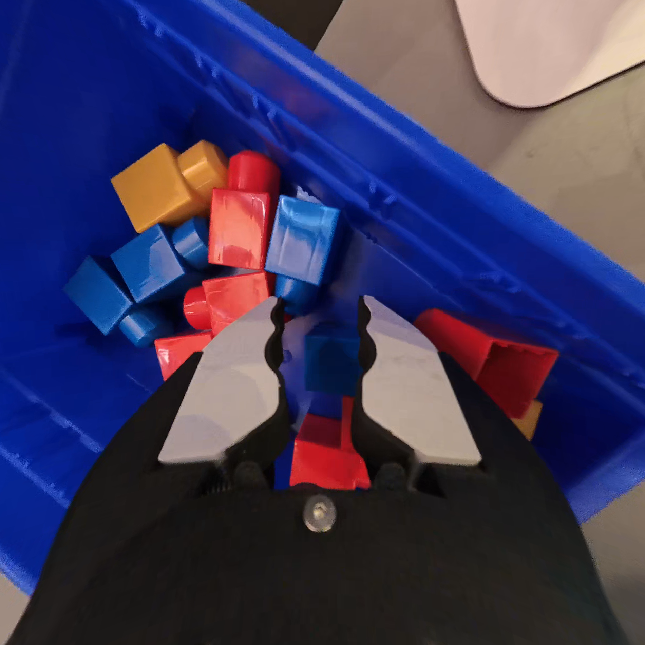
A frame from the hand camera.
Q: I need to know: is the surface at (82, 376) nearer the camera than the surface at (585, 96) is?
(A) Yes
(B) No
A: (B) No
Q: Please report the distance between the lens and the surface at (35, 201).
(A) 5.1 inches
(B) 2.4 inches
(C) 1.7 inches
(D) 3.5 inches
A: (A) 5.1 inches
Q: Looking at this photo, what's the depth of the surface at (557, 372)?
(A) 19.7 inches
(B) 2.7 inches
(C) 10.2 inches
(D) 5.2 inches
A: (D) 5.2 inches
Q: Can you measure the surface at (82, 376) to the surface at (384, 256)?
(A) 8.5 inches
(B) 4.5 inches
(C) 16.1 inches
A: (A) 8.5 inches
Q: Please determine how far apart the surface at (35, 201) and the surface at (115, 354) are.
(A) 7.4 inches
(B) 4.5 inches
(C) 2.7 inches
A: (B) 4.5 inches
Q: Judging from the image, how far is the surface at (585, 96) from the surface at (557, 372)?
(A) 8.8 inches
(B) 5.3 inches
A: (B) 5.3 inches
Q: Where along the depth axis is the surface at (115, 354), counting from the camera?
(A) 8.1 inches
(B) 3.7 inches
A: (A) 8.1 inches
